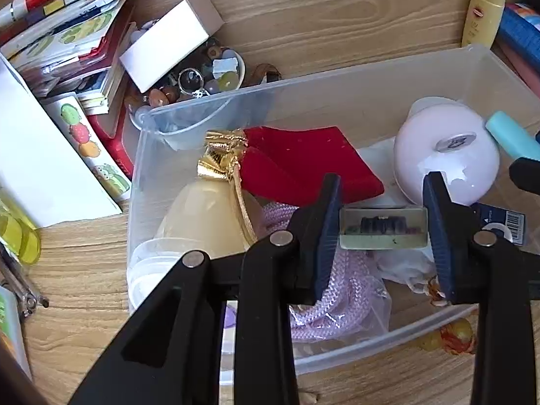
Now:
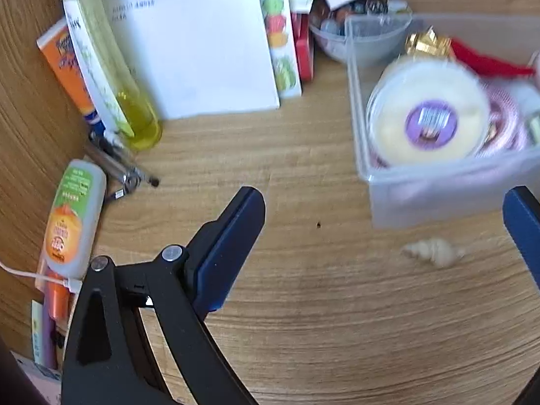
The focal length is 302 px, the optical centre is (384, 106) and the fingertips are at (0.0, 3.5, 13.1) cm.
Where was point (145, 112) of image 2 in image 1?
[20, 230]
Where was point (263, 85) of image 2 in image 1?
[96, 195]
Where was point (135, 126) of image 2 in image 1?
[16, 245]
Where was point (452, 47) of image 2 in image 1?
[243, 167]
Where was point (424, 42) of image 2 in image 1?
[204, 165]
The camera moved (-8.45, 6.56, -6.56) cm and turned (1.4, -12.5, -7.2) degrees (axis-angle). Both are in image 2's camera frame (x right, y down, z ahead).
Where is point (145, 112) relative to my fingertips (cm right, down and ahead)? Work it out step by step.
Match in image 1: (20, 230)
Lens distortion: too large to triangulate
Estimated depth ≈ 21.5 cm
Right of the camera ≈ -22.1 cm
Down from the camera ≈ 0.6 cm
Offset = (right, down, depth) − fingertips = (-22.1, 0.6, 21.5) − (0.0, 3.5, 13.1) = (-22.1, -2.9, 8.4) cm
If I closed now, would that point be between the fingertips? no
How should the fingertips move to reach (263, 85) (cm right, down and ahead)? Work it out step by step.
Match in image 1: (96, 195)
Lens distortion: too large to triangulate
Estimated depth ≈ 25.4 cm
Right of the camera ≈ -10.8 cm
Down from the camera ≈ -1.8 cm
Offset = (right, down, depth) − fingertips = (-10.8, -1.8, 25.4) − (0.0, 3.5, 13.1) = (-10.8, -5.3, 12.3) cm
If I closed now, would that point be between the fingertips? no
